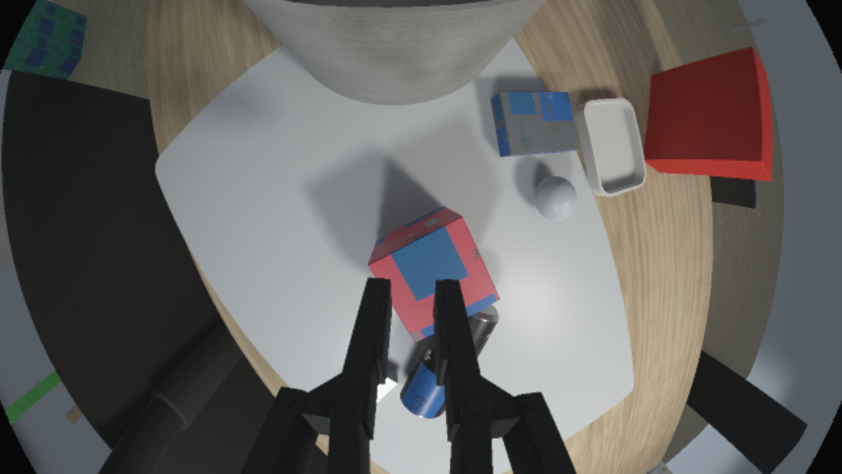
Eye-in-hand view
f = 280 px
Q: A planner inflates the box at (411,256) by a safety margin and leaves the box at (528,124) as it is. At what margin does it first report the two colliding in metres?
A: roughly 0.072 metres
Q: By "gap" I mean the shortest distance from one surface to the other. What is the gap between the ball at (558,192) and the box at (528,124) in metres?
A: roughly 0.023 metres
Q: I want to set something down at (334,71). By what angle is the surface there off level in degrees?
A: roughly 89 degrees
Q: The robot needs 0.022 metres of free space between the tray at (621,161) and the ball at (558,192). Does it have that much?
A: yes
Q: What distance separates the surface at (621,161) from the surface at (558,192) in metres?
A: roughly 0.129 metres
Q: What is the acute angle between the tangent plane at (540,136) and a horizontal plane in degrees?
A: roughly 0 degrees
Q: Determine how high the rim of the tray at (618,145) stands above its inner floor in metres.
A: roughly 0.015 metres
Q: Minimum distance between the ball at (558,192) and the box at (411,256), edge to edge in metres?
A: roughly 0.078 metres
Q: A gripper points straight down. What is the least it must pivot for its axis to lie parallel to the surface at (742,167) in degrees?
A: roughly 0 degrees
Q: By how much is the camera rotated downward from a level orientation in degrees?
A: roughly 78 degrees
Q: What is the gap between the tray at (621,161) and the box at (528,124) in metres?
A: roughly 0.022 metres
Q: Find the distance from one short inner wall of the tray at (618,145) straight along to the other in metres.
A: roughly 0.098 metres
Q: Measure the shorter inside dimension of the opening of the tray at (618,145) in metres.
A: roughly 0.077 metres
